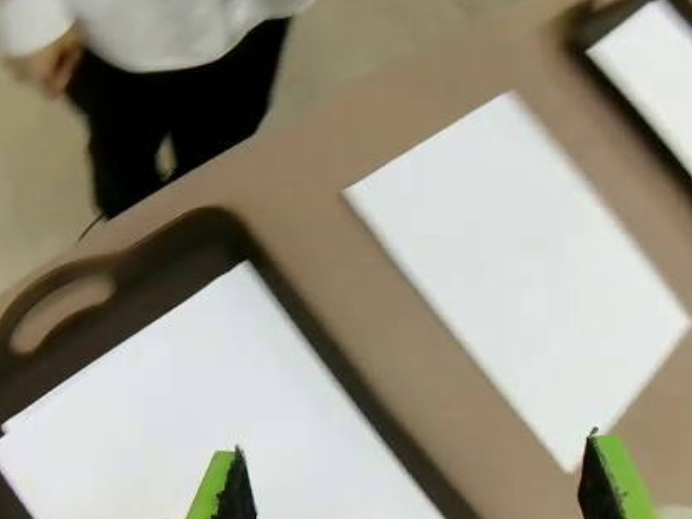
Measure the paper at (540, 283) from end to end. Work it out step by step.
Real size ≈ 29.7 cm
Edge pixels: (425, 141), (634, 398)
Apparent size = √((634 − 425)² + (398 − 141)²) = 331 px
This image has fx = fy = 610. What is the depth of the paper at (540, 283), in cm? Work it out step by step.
Distance from the camera = focal length × real size / apparent size = 610 × 29.7 / 331 = 54.7 cm
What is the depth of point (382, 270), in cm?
47.2
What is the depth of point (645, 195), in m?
0.589
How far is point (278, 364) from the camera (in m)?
0.419
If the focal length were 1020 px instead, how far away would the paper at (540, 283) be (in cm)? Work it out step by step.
Distance from the camera = focal length × real size / apparent size = 1020 × 29.7 / 331 = 91.5 cm
